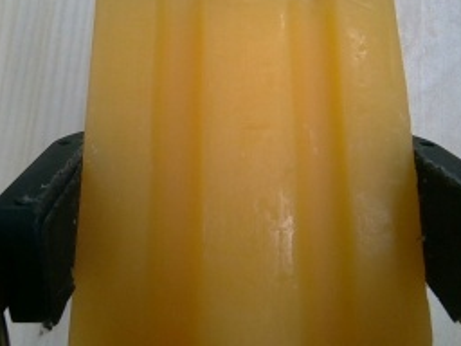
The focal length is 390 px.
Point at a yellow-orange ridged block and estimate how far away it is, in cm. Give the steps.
Position in the image: (249, 224)
Opposite edges: (85, 163), (411, 163)
Span in the image = 411 − 85 = 326 px
Real span ≈ 6.5 cm
Depth = focal length × real span / span in the image = 390 × 6.5 / 326 = 7.8 cm
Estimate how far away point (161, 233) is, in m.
0.075
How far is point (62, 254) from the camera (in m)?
0.072
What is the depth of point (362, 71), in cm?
8.1
